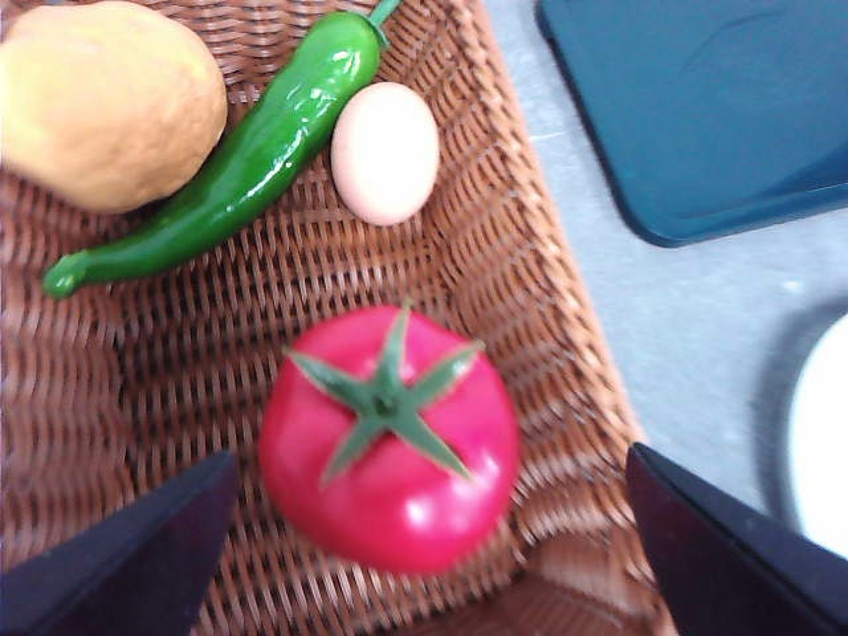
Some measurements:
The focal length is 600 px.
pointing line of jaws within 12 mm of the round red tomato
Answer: No
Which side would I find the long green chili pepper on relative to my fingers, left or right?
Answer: Left
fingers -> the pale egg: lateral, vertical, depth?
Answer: Left: 19 mm, then up: 50 mm, then forward: 135 mm
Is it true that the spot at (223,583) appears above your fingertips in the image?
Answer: No
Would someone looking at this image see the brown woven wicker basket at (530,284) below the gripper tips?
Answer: No
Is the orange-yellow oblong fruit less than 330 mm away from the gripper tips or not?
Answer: Yes
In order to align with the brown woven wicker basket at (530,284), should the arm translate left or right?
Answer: Right
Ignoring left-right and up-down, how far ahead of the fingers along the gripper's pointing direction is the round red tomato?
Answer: 39 mm
